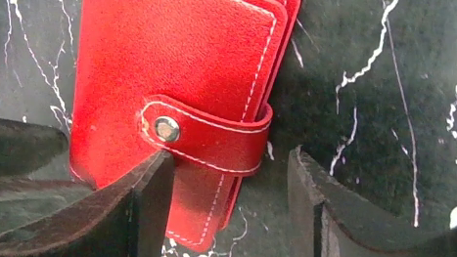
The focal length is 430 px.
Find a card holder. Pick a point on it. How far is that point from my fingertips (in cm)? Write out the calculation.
Where the fingertips would meet: at (227, 160), depth ≈ 14.9 cm
Card holder: at (187, 21), depth ≈ 13.2 cm
Forward = object depth - fingertip depth = 13.2 - 14.9 = -1.7 cm
Right of the fingertips ≈ -1.2 cm
Down from the fingertips ≈ -4.5 cm
Straight-line distance = sqrt(forward^2 + right^2 + down^2) = sqrt((-1.7)^2 + (-1.2)^2 + (-4.5)^2) = 5.0 cm
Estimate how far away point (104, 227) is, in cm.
8.1
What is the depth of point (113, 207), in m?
0.090
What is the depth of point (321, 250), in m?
0.080
